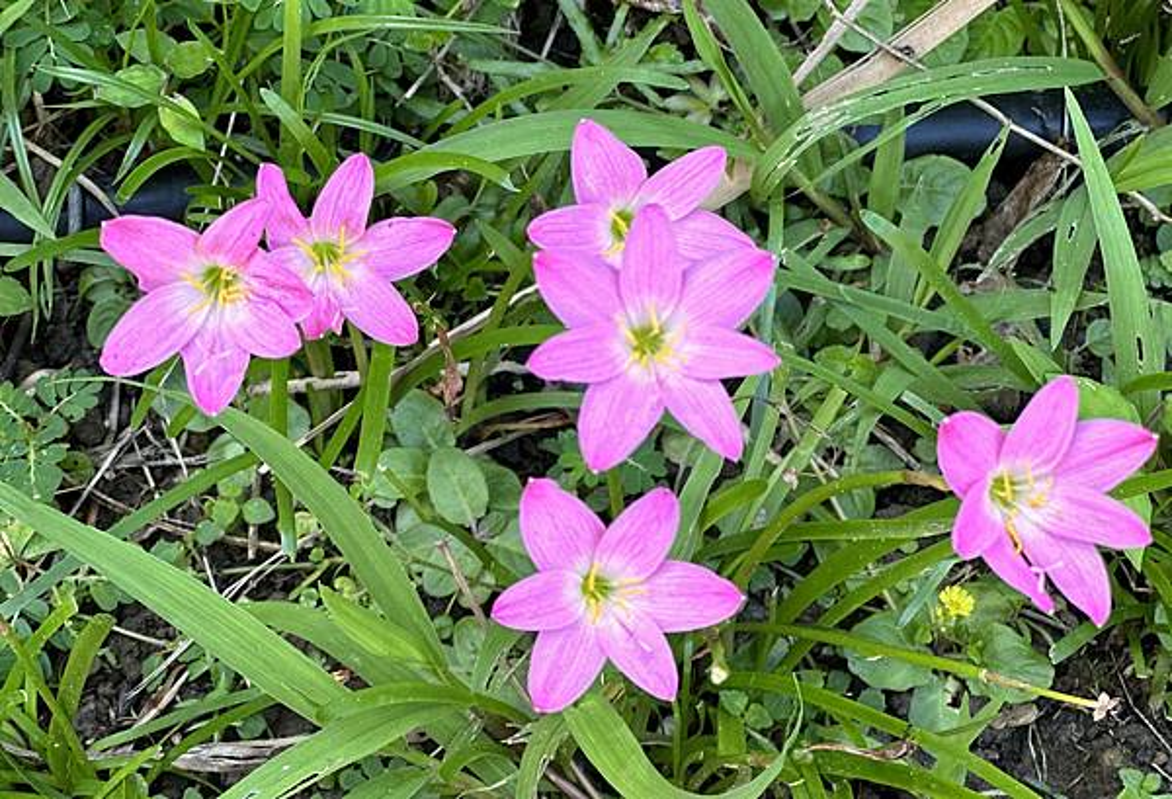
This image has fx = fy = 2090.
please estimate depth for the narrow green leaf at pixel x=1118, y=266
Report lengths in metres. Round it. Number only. 0.66
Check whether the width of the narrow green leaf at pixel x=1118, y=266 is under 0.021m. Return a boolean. True
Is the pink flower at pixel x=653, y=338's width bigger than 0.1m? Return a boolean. False
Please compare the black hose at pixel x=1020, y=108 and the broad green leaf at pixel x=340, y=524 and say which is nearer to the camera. broad green leaf
